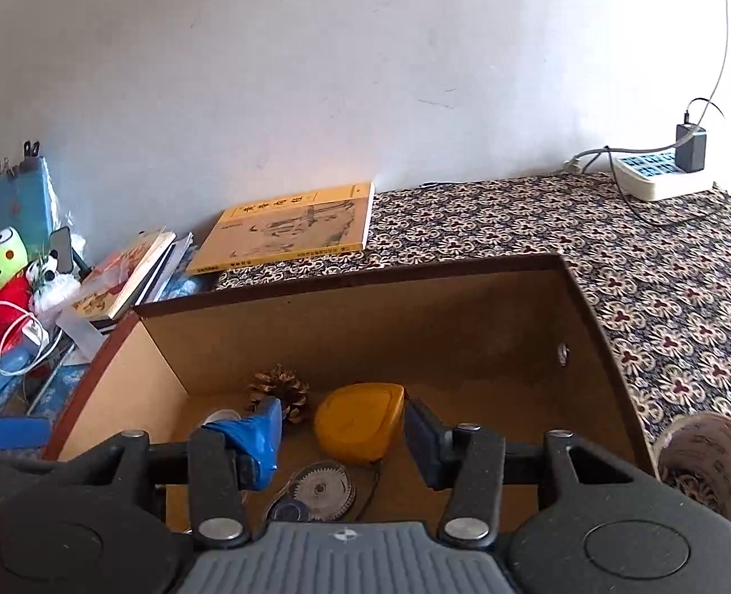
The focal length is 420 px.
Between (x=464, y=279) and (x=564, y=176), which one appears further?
(x=564, y=176)

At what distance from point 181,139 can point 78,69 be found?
0.813ft

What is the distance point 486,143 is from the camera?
563mm

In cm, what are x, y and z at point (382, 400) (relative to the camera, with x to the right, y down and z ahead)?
(1.2, 7.1, 28.3)

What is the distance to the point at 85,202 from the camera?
2.169 feet

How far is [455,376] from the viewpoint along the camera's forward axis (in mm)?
304

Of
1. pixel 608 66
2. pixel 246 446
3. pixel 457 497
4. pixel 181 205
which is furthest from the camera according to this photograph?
pixel 181 205

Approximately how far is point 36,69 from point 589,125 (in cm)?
94.2

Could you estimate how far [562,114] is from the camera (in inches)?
20.37

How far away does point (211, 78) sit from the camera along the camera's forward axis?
1.742ft

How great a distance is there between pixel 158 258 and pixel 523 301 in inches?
21.48

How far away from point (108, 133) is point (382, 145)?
1.538ft

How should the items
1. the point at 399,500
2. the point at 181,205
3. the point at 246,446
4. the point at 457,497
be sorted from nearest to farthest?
1. the point at 457,497
2. the point at 246,446
3. the point at 399,500
4. the point at 181,205

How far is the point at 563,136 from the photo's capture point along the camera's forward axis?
0.54m

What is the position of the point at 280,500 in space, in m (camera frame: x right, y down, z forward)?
(-0.055, 0.134, 0.248)

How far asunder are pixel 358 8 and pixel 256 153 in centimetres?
26.9

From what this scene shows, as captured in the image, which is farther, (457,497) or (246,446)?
(246,446)

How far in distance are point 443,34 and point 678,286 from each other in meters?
0.42

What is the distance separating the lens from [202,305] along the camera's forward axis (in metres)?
0.29

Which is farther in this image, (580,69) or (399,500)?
(580,69)

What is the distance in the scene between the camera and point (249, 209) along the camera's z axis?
0.64 metres

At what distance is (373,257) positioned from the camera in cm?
47.6

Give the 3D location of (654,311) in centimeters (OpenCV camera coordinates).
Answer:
(26.6, 1.1, 31.7)
